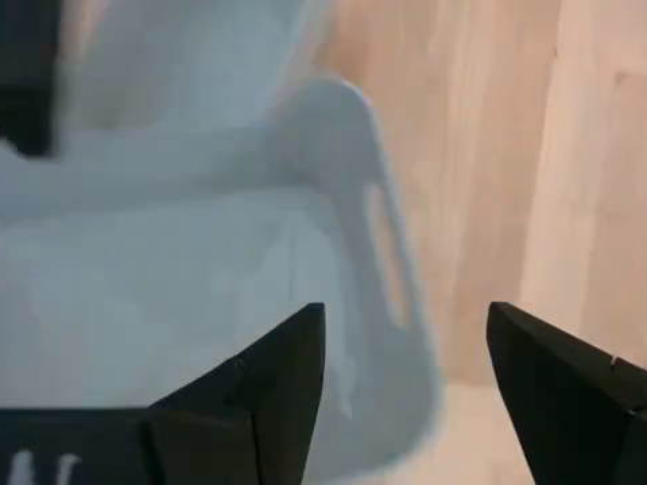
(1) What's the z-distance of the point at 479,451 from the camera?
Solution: ~30.3 cm
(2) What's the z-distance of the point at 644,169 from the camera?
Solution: ~29.5 cm
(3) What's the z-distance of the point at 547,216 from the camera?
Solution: ~30.3 cm
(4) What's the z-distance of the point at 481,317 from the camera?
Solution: ~30.7 cm
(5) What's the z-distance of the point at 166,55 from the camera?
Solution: ~34.7 cm
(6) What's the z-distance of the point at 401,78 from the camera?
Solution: ~32.2 cm
